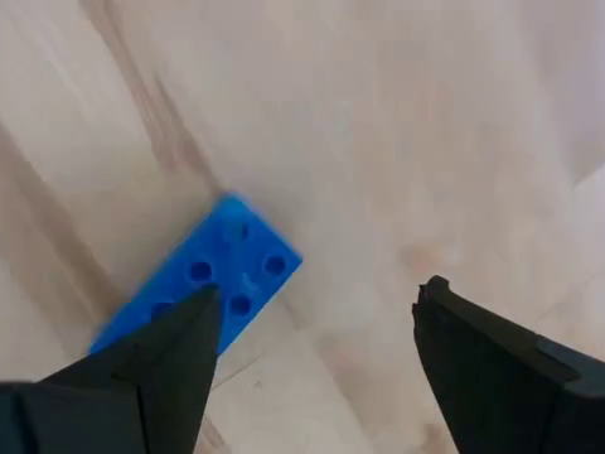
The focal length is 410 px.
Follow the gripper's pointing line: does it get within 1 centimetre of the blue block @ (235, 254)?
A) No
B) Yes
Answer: A) No
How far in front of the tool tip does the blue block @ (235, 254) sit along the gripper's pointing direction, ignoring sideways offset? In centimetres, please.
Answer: 0.6 centimetres
